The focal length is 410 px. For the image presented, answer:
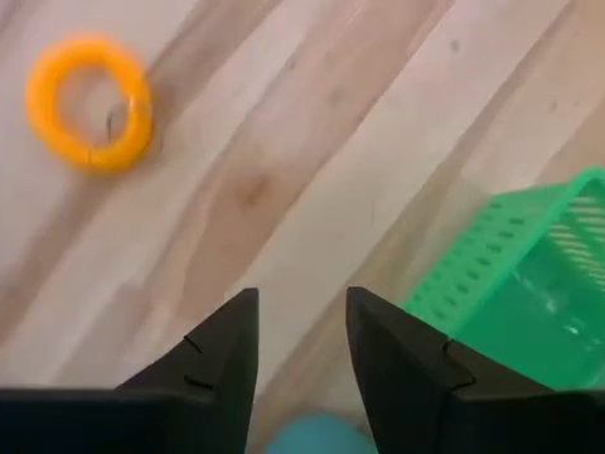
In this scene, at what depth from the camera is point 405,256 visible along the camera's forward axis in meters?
0.210

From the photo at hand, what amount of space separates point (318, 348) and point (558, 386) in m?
0.149

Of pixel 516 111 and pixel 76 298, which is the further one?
pixel 516 111

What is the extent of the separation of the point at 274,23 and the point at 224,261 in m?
0.108

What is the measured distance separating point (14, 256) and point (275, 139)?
0.127 m

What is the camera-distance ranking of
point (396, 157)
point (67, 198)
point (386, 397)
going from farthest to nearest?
point (396, 157), point (67, 198), point (386, 397)

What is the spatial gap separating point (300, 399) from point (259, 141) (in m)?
0.134

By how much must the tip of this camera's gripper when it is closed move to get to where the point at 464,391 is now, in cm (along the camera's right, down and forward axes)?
(2.2, 0.3, -5.0)

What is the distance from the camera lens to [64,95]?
160mm

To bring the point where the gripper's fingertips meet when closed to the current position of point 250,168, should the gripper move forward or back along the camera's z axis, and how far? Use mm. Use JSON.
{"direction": "forward", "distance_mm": 75}

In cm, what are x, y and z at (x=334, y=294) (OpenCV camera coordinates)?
(1.5, 3.4, 20.6)

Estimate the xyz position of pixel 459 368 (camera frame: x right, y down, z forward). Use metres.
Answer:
(0.025, 0.022, 0.066)

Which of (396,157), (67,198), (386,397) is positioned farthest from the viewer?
(396,157)

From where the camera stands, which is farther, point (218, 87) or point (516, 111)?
point (516, 111)

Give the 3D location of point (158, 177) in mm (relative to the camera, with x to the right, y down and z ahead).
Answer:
(-64, -22, 176)

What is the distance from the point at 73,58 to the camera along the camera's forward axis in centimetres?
15.5

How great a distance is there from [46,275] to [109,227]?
36mm

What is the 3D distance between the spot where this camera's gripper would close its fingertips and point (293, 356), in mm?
109

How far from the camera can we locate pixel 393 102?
19.3 centimetres

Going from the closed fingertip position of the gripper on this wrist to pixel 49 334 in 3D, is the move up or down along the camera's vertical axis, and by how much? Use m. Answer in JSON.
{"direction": "down", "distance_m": 0.030}

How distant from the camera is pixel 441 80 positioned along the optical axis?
0.195 m

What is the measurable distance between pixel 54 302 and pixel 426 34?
20.9 cm

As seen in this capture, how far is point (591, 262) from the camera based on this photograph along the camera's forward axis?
0.212 meters

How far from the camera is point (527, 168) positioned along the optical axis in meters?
0.214

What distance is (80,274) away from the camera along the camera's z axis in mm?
177

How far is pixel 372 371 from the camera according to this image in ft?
0.291

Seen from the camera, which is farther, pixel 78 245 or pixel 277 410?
pixel 277 410
